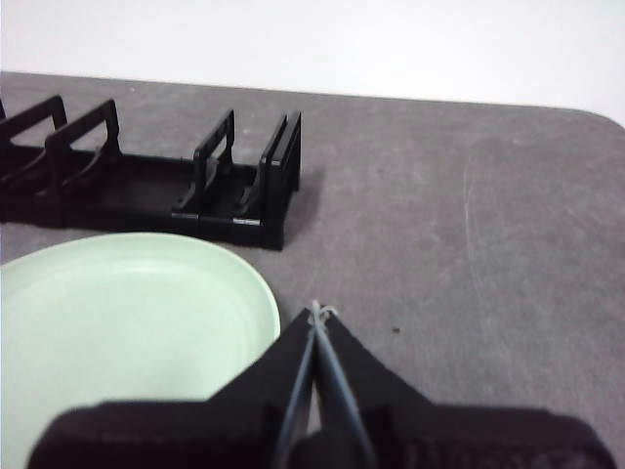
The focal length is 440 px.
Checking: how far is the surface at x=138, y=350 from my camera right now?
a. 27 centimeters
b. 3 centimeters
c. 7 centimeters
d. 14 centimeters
a

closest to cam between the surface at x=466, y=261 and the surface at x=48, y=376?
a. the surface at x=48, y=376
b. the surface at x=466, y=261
a

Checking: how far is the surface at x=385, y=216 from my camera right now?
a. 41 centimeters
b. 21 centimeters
a

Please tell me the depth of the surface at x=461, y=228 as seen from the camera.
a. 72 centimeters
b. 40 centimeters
b

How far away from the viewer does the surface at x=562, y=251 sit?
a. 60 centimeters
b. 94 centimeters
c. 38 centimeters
c

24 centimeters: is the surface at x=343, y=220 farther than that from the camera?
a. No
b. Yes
b

